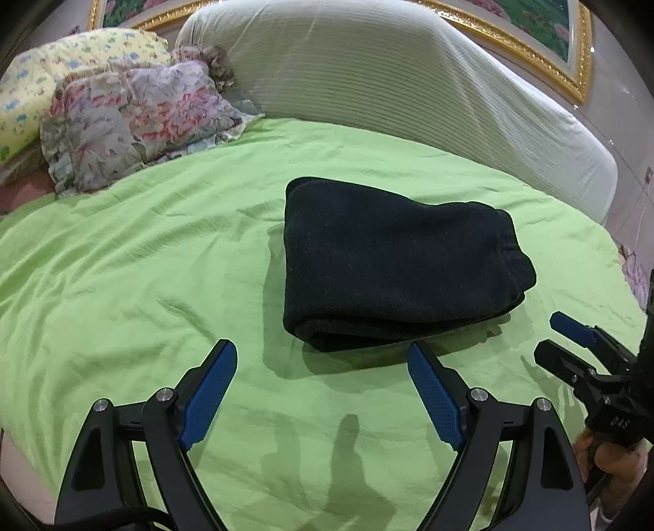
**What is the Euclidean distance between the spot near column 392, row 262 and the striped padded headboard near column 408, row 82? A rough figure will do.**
approx. 466mm

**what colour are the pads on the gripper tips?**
the pads on the gripper tips are dark blue.

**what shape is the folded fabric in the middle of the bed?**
roughly rectangular

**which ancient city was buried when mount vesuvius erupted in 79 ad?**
pompeii

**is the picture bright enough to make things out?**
yes, it's well lit and things are easy to make out.

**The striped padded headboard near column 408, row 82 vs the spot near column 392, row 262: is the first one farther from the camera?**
yes

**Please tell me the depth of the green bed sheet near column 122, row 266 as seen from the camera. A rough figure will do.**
approx. 200mm

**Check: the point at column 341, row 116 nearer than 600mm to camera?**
yes

